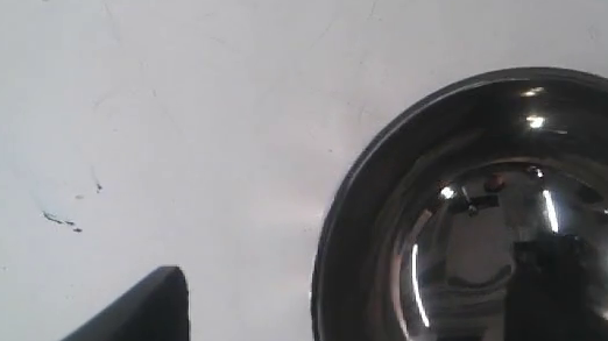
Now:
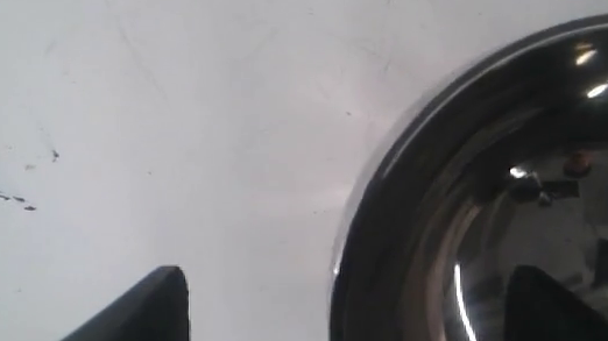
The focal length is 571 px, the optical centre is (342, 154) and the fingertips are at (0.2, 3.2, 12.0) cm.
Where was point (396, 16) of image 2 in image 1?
[366, 74]
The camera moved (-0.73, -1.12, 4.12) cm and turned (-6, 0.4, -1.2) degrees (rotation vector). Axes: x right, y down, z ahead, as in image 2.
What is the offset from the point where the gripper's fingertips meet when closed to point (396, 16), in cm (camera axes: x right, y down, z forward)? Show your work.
Match in image 1: (366, 74)
Lens distortion: small
Corrected for the turn = (366, 74) rotated by (6, -0.4, 1.2) degrees = (365, 12)
Disparity in x = 365 − 396 = -31 px
Pixels from centre = 365 − 342 = 23 px
Depth = (focal length × move right − pixels from centre × move ahead) ÷ disparity = (571 × (-0.73) − 23 × 4.12) ÷ (-31) = (-416.83 − 94.76) ÷ (-31) = -511.59 ÷ (-31) = 16.5 cm
Right of the camera = (x − centre x) × depth ÷ focal length = (396 − 342) × 16.5 ÷ 571 = 1.6 cm
Down from the camera = (y − centre y) × depth ÷ focal length = (16 − 154) × 16.5 ÷ 571 = -4.0 cm
From the fingertips = (right, down, depth) − fingertips = (1.6, -4.0, 16.5) − (0.2, 3.2, 12.0) = (1.4, -7.2, 4.5) cm
Would closing now pinch that exact spot? no
